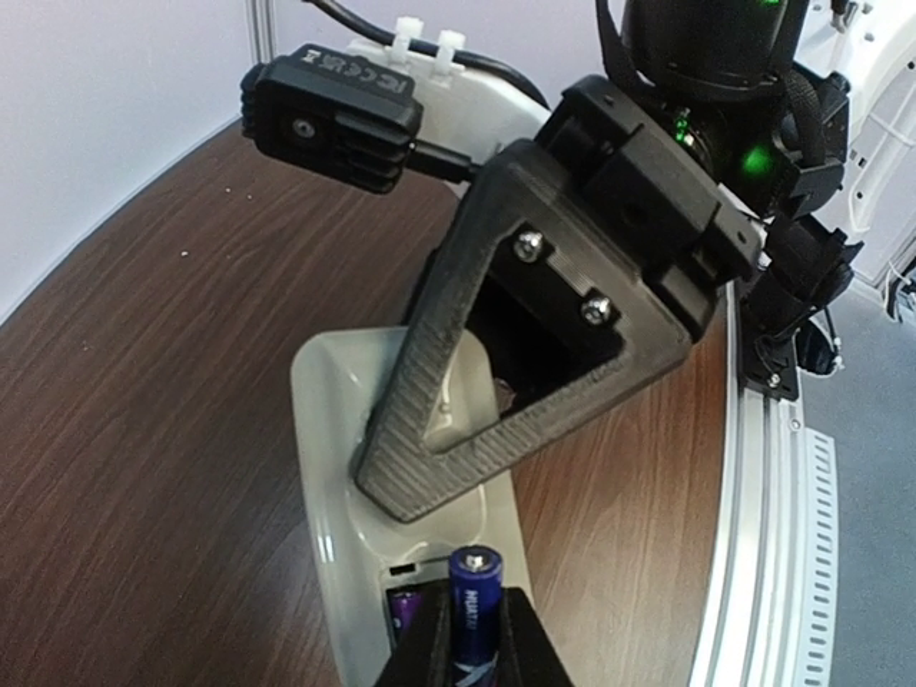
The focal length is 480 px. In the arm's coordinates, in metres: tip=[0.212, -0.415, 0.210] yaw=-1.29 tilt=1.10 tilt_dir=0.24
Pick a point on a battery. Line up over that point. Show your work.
Battery: pixel (475, 566)
Going straight down, the gripper lands at: (475, 607)
Gap right in the image ≈ -0.001 m
Gap up in the image ≈ 0.006 m
Image right, in the arm's axes = (cos(yaw), sin(yaw)) = (cos(-1.29), sin(-1.29)) = (0.277, -0.961)
Image up, in the arm's axes = (-sin(yaw), cos(yaw)) = (0.961, 0.277)
Move = gap right × image right + gap up × image up = -0.001 × (0.277, -0.961) + 0.006 × (0.961, 0.277) = (0.005, 0.003) m
Goal = tip + move = (0.212, -0.415) + (0.005, 0.003) = (0.217, -0.412) m
Distance to move = √(0.005² + 0.003²) = 0.006 m
Lined up to begin with (within 0.02 m)? 0.006 < 0.02, so yes
